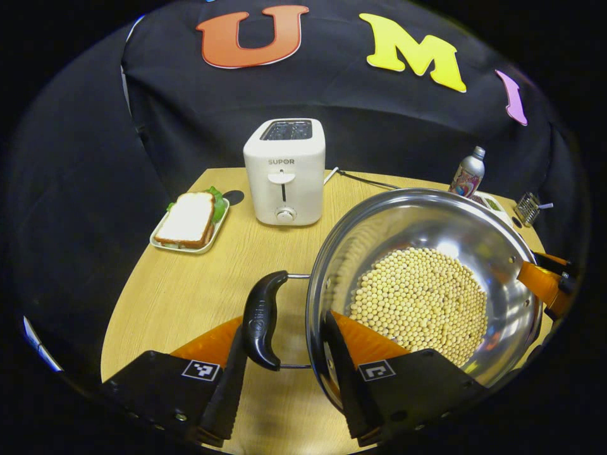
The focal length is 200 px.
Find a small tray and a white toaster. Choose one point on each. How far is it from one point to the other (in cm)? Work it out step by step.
Small tray: pixel (202, 250), depth ≈ 30.1 cm
White toaster: pixel (284, 149), depth ≈ 25.3 cm
Difference in the image plane ≈ 21.0 cm
Depth difference = 30.1 − 25.3 = 4.8 cm
Straight-line distance = √(difference in the image plane² + depth difference²) = √(21.0² + 4.8²) = 21.5 cm
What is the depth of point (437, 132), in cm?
44.0
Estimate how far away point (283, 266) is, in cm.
29.9
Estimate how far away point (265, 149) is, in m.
0.255
